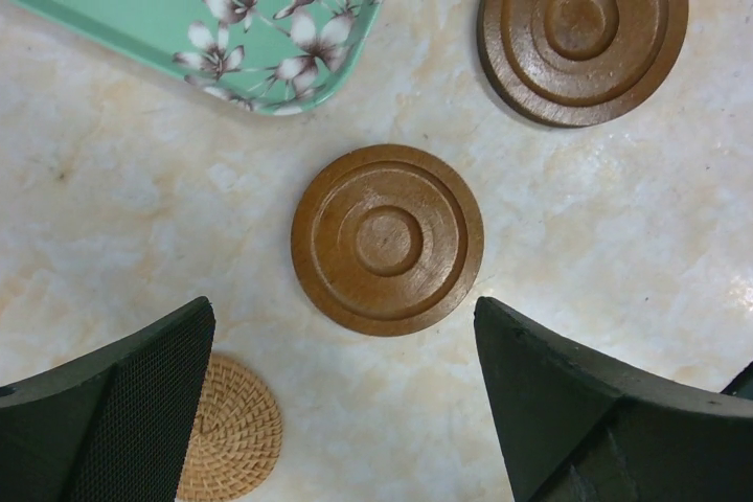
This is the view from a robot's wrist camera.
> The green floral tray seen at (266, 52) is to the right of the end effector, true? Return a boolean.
False
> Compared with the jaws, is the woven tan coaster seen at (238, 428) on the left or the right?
left
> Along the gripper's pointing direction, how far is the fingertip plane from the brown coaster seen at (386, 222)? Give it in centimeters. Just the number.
9.8
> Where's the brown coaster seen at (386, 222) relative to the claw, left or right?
right
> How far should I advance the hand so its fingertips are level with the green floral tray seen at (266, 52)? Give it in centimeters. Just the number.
16.1
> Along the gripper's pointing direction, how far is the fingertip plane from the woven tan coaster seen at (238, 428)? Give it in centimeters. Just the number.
1.5
